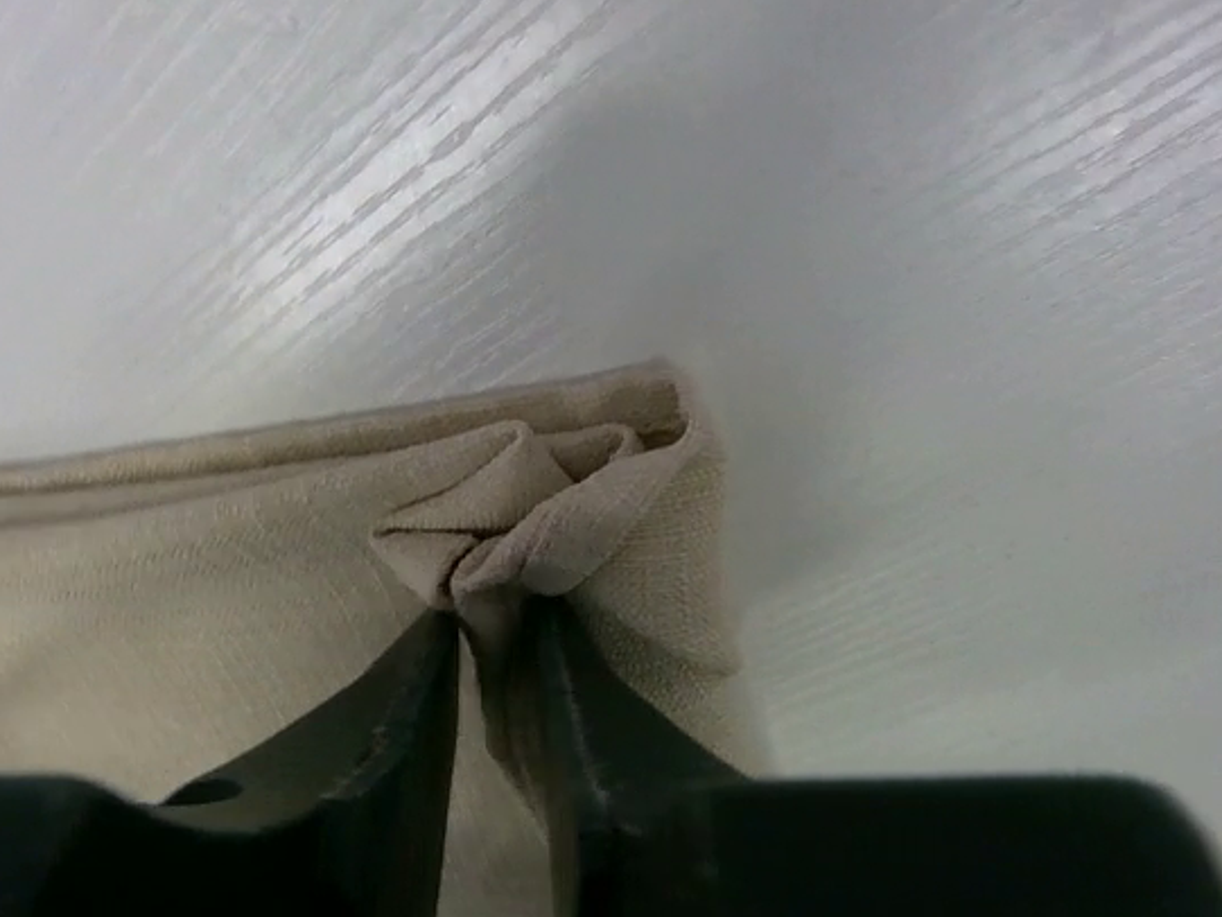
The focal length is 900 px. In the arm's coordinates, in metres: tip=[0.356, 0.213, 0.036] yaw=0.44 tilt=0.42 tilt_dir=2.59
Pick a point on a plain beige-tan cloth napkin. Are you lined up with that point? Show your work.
Plain beige-tan cloth napkin: at (123, 615)
Where the gripper would land: (499, 623)
Gap right in the image ≈ -0.071 m
Gap up in the image ≈ -0.008 m
Image right, in the arm's axes = (cos(yaw), sin(yaw)) = (cos(0.44), sin(0.44)) = (0.905, 0.426)
Image up, in the arm's axes = (-sin(yaw), cos(yaw)) = (-0.426, 0.905)
Move = gap right * image right + gap up * image up = -0.071 * (0.905, 0.426) + (-0.008) * (-0.426, 0.905) = (-0.061, -0.037) m
Target = tip + move = (0.356, 0.213) + (-0.061, -0.037) = (0.295, 0.176) m
Length of the move = sqrt((-0.061)^2 + (-0.037)^2) = 0.071 m
Lined up (within 0.02 m)? 0.071 >= 0.02, so no
